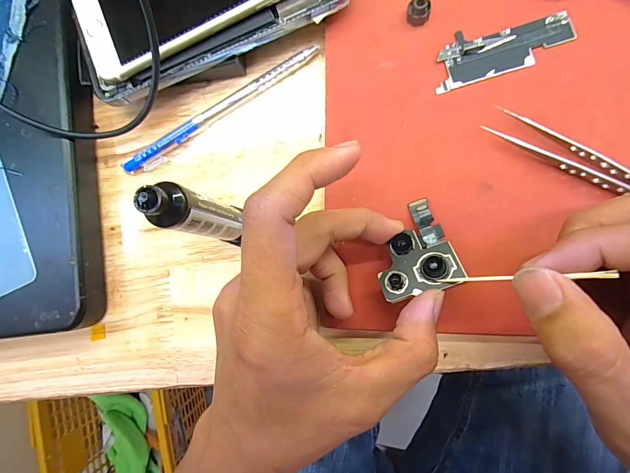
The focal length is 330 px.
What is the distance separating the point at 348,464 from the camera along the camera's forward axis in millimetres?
326

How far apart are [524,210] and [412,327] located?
94mm

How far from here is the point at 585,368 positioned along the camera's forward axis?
11.1 centimetres

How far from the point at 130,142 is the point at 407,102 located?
0.582ft

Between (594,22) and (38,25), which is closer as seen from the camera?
(594,22)

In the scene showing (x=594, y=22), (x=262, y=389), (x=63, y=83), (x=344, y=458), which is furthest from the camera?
(x=344, y=458)

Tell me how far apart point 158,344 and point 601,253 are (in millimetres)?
225

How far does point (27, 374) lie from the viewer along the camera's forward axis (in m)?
0.217

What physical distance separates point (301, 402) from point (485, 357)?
111mm

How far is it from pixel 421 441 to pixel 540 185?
0.363 meters

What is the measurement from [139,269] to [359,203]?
145mm

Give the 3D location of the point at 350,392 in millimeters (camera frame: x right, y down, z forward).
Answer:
(14, 62, 132)

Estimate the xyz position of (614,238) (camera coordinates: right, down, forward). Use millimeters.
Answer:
(103, 1, 115)

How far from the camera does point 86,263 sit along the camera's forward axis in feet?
0.651

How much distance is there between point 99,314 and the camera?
207mm

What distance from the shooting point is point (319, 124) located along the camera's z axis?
7.93 inches

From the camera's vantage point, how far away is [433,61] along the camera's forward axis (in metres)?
0.187

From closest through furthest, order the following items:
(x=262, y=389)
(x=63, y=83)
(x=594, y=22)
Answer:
1. (x=262, y=389)
2. (x=594, y=22)
3. (x=63, y=83)

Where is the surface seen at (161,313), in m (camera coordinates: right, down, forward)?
(-0.095, 0.048, 0.208)

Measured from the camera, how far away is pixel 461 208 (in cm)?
18.1

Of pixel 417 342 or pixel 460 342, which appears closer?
pixel 417 342

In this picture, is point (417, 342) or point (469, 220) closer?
point (417, 342)

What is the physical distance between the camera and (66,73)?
203 millimetres
